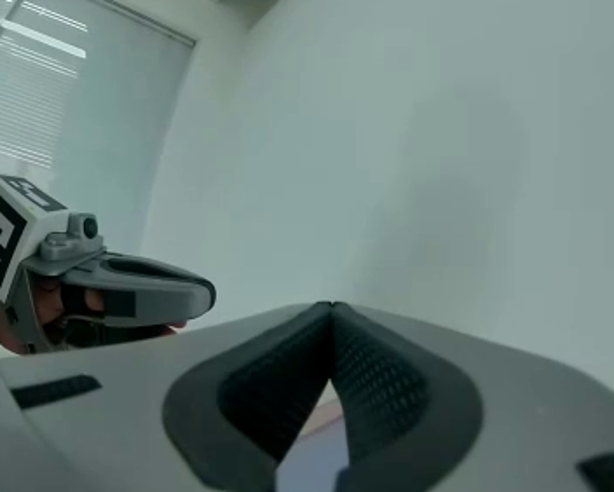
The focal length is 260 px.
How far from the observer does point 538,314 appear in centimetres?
30.2

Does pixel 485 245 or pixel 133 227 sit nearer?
pixel 485 245

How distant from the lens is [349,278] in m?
0.565

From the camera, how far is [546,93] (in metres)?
0.266

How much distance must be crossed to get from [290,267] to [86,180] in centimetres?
109.6

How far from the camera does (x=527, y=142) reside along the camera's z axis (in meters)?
0.302

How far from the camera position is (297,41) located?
81.8cm

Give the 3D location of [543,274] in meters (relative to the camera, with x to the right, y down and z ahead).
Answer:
(0.326, 0.059, 0.297)

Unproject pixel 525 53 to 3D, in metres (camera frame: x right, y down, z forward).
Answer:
(0.371, -0.302, 0.276)

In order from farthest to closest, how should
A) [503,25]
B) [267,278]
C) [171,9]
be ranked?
[171,9] > [267,278] > [503,25]

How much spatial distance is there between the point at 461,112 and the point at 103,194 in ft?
4.732

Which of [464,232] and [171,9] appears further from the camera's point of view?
[171,9]

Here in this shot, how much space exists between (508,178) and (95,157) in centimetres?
152.5

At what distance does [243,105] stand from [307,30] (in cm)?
46.7

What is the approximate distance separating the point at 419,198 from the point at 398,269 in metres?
0.138

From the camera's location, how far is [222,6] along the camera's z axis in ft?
3.822

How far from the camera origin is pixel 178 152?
1.241 meters

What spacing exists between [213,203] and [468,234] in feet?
3.476

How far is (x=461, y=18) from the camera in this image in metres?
0.351

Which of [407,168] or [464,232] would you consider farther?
[407,168]

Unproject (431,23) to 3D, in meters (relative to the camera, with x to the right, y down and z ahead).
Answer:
(0.273, -0.474, 0.403)

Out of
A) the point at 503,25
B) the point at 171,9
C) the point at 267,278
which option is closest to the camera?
the point at 503,25

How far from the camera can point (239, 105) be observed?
3.719ft
